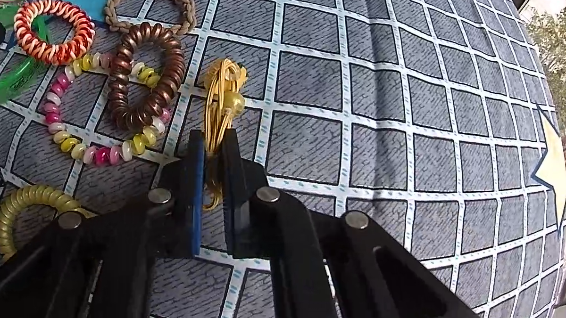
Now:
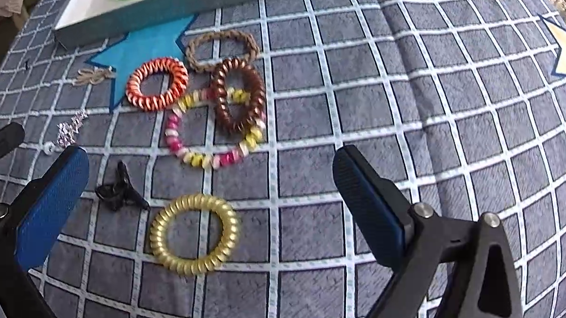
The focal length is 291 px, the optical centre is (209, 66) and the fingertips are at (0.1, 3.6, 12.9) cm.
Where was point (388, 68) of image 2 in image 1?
[355, 105]
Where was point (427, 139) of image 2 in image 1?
[374, 216]
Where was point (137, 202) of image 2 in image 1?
out of view
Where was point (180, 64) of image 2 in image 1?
[88, 14]
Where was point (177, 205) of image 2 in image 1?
[29, 194]
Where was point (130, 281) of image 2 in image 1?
out of view
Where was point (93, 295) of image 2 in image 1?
out of view
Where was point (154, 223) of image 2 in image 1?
[2, 205]
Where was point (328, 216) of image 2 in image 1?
[208, 278]
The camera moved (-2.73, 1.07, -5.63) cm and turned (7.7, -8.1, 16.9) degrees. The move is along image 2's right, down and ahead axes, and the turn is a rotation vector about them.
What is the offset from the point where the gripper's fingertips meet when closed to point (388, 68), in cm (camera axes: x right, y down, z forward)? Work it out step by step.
Match in image 1: (355, 105)
Lens distortion: too large to triangulate
Depth ≈ 18.6 cm
Right of the camera ≈ 13.2 cm
Down from the camera ≈ 0.1 cm
From the fingertips = (right, down, depth) - fingertips = (13.2, 0.1, 18.6) - (0.1, 3.6, 12.9) = (13.1, -3.5, 5.7) cm
Between the fingers? no
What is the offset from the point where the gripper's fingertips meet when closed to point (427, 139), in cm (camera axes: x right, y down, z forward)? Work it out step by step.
Match in image 1: (374, 216)
Lens distortion: significant, but it mostly cancels in the depth
Without the rotation = (374, 216) rotated by (-7.7, 8.1, -16.9) degrees = (501, 216)
Shift in y = 216 - 139 = 77 px
Pixels from centre = 216 - 66 = 150 px
Depth = (focal length * move down - pixels from centre * move ahead) / shift = (291 * 1.07 - 150 * (-5.63)) / 77 = (311.37 - (-844.5)) / 77 = 1155.87 / 77 = 15.0 cm
Right of the camera ≈ 14.6 cm
Down from the camera ≈ 4.9 cm
From the fingertips = (right, down, depth) - fingertips = (14.6, 4.9, 15.0) - (0.1, 3.6, 12.9) = (14.5, 1.3, 2.1) cm
Between the fingers? no
